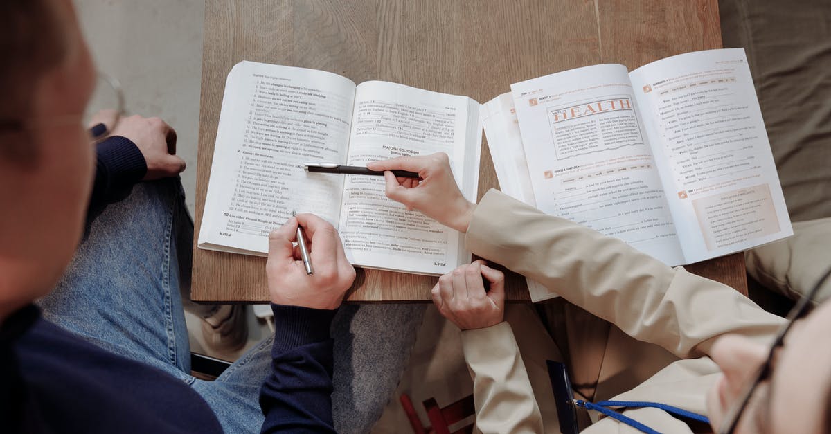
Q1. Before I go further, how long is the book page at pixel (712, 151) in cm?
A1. Around 25.4 cm, longest side.

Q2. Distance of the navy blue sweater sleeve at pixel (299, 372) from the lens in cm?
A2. I'd say 69.3 cm.

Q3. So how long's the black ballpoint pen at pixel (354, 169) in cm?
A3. 13.6 cm end to end.

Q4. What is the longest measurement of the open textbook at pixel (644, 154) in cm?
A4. Roughly 37.2 cm.

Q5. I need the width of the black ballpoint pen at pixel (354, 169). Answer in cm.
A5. roughly 1.0 cm

